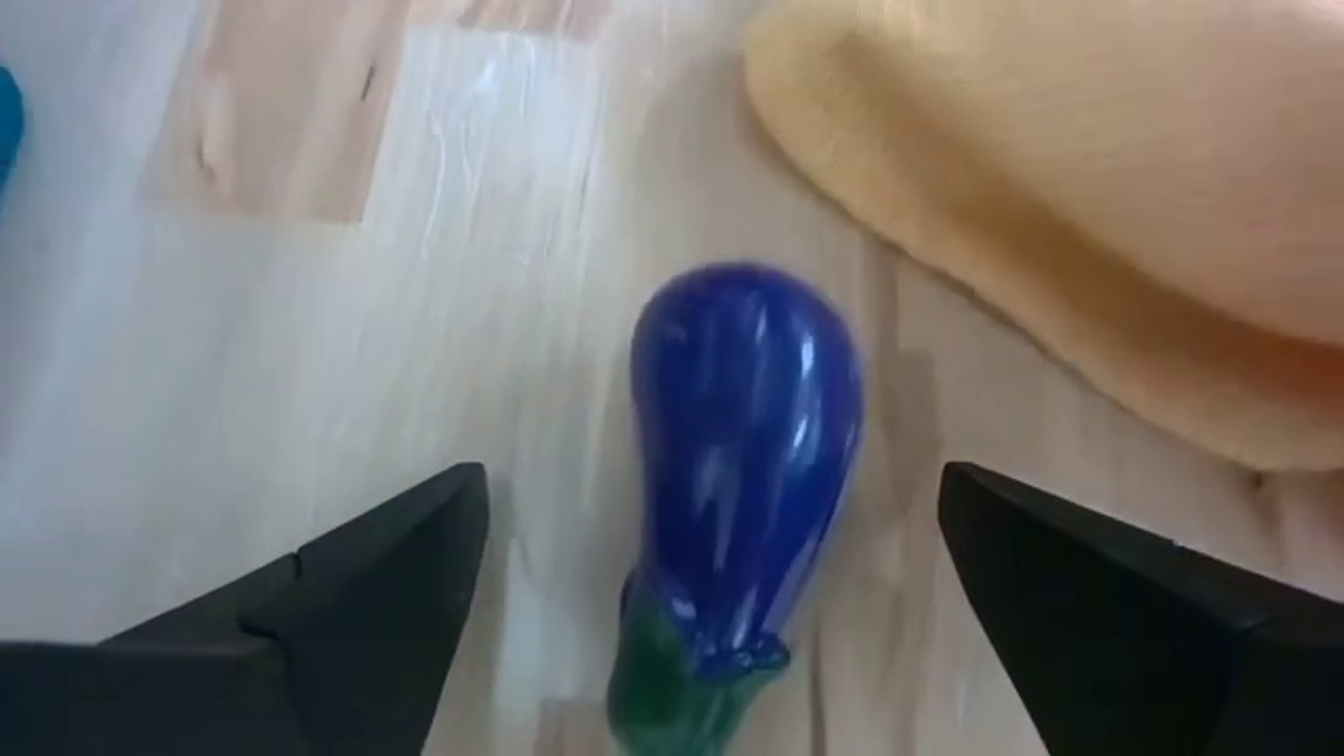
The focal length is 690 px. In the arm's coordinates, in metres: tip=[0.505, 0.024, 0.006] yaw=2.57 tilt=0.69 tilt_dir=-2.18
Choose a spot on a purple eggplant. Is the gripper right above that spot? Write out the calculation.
Purple eggplant: pixel (740, 467)
Going straight down, the gripper lands at: (734, 492)
Gap right in the picture ≈ -0.001 m
Gap up in the picture ≈ 0.002 m
Picture right, in the arm's axes = (cos(yaw), sin(yaw)) = (cos(2.57), sin(2.57)) = (-0.841, 0.541)
Picture up, in the arm's axes = (-sin(yaw), cos(yaw)) = (-0.541, -0.841)
Move = gap right · picture right + gap up · picture up = -0.001 · (-0.841, 0.541) + 0.002 · (-0.541, -0.841) = (0.000, -0.002) m
Target = tip + move = (0.505, 0.024) + (0.000, -0.002) = (0.505, 0.022) m
Distance to move = √(0.000² + (-0.002)²) = 0.002 m
Lined up (within 0.02 m)? 0.002 < 0.02, so yes
